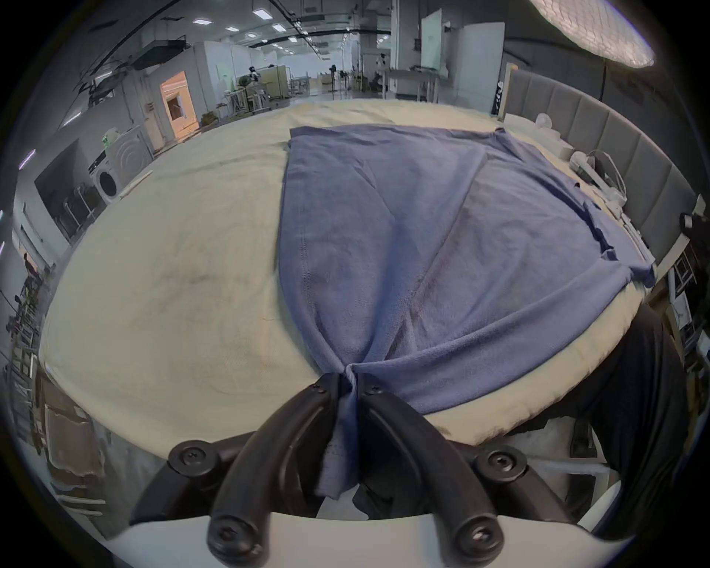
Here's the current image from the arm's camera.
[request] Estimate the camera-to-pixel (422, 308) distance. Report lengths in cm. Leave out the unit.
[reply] 12.4
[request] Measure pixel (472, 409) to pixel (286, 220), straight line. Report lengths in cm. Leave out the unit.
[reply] 19.1
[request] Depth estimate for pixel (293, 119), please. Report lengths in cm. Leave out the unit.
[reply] 45.1
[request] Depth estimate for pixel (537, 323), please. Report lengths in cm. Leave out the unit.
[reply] 11.3
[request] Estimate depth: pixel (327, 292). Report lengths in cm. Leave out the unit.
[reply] 13.0
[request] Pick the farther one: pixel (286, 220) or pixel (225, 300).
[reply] pixel (286, 220)
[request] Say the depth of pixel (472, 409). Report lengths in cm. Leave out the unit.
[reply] 9.2
